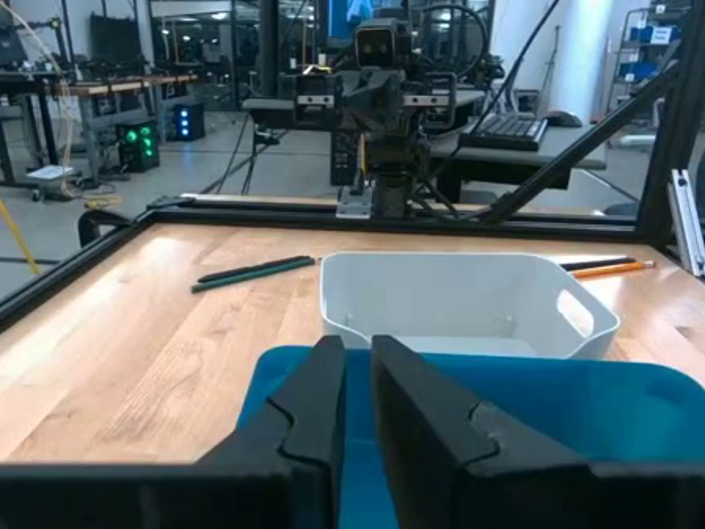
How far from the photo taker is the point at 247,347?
44.6 centimetres

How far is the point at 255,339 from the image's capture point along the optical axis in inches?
18.04

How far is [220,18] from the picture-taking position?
470.7cm

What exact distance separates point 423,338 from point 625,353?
0.178m

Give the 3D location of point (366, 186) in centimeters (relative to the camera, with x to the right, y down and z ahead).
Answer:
(2.3, -13.9, 90.9)

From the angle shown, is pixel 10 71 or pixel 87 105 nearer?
pixel 10 71

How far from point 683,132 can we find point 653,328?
31.7cm

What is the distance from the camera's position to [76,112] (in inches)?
161.58

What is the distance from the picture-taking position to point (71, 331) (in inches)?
17.86

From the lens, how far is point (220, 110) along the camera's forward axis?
5.132 meters

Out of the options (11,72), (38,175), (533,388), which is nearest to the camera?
(533,388)

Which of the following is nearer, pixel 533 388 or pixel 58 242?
pixel 533 388

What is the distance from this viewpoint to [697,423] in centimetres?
28.9

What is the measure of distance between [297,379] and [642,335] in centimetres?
50.3

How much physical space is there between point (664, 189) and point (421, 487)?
766mm

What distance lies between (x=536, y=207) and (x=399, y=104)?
14.96 inches

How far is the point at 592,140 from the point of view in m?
0.697

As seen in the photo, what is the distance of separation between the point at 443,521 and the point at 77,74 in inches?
181.84

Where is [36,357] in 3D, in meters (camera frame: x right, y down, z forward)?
(-0.270, 0.079, 0.412)

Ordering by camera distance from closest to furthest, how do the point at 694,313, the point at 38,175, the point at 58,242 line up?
the point at 694,313 < the point at 58,242 < the point at 38,175

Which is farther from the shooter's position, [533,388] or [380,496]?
[533,388]

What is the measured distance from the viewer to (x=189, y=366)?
16.27 inches

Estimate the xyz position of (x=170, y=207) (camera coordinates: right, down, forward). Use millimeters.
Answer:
(-285, -88, 775)
